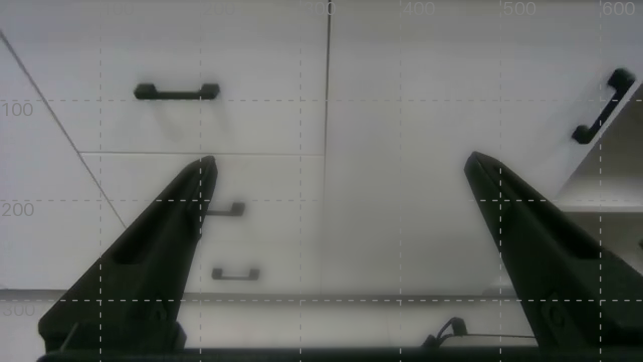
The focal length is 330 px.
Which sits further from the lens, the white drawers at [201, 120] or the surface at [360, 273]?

The surface at [360, 273]

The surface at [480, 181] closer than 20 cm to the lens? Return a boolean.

True

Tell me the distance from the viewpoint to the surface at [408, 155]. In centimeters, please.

47.8 cm

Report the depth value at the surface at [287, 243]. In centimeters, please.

63.4 cm

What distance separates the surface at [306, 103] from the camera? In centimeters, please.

41.8 cm

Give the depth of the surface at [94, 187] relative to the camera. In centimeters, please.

53.7 cm

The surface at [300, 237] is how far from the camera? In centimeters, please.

62.1 cm

